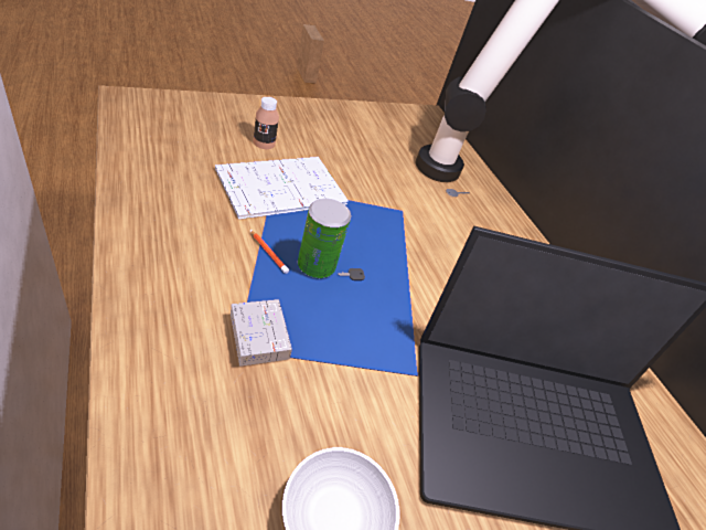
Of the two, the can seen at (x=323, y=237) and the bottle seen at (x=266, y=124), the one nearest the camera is the can.
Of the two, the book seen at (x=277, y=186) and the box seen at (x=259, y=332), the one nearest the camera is the box.
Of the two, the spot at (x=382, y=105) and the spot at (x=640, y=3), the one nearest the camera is the spot at (x=640, y=3).
